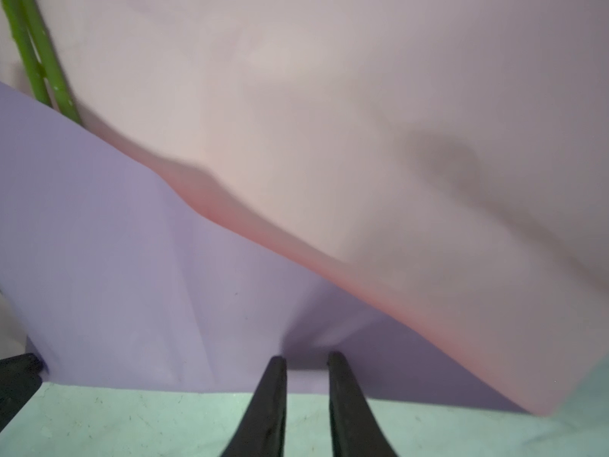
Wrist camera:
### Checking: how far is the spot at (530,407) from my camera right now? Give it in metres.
Its depth is about 0.083 m.

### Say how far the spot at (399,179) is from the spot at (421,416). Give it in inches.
Roughly 3.3 in.

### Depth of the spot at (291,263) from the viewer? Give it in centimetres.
Somewhere near 9.5 cm.

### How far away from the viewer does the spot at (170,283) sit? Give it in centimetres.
The spot at (170,283) sits about 11.2 cm away.

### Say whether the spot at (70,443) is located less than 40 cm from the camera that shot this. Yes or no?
yes

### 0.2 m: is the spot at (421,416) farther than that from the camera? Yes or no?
no

